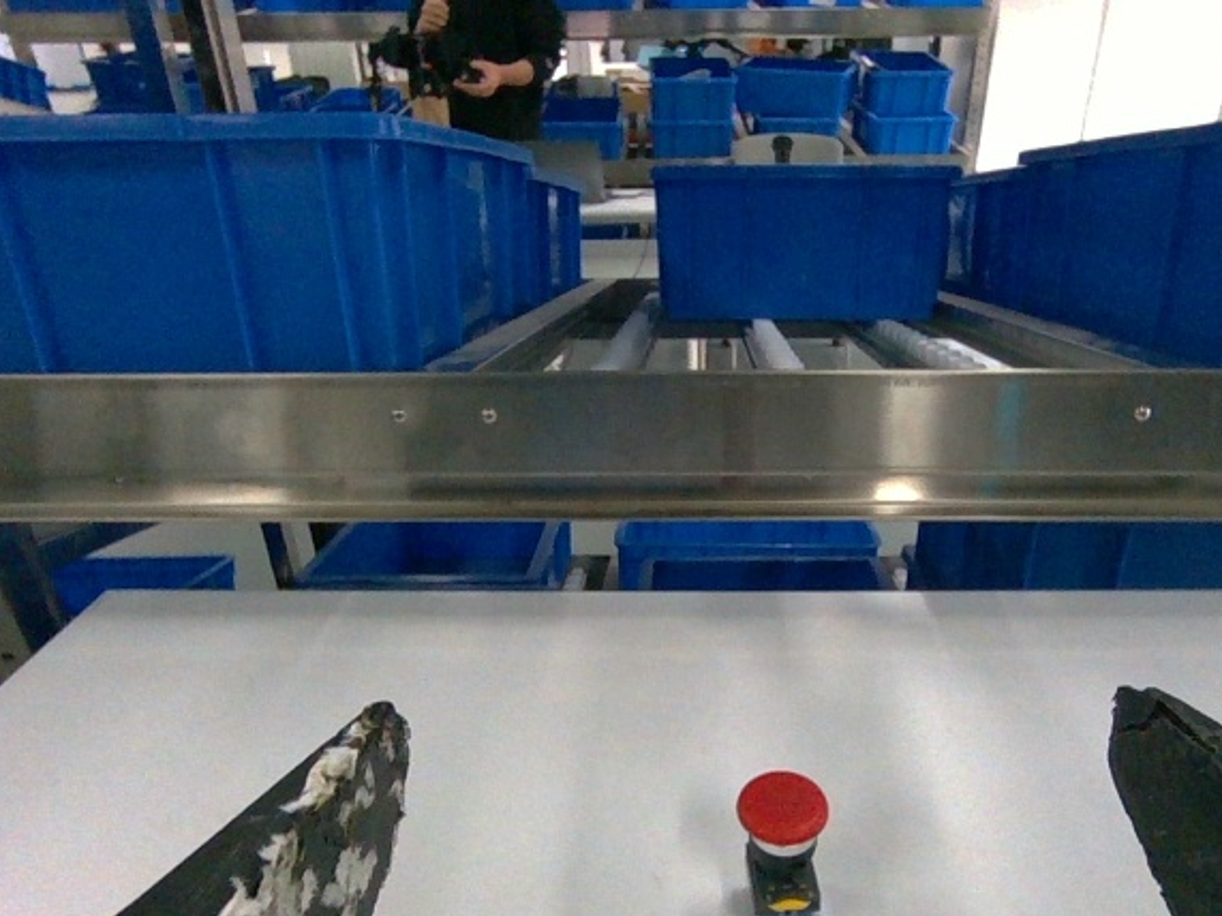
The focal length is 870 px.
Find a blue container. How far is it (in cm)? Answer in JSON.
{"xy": [859, 245], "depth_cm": 97.6}
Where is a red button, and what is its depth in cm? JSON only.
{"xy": [784, 807], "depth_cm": 36.3}
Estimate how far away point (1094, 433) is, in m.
0.55
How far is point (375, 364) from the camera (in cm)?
54.8
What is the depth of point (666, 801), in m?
0.46
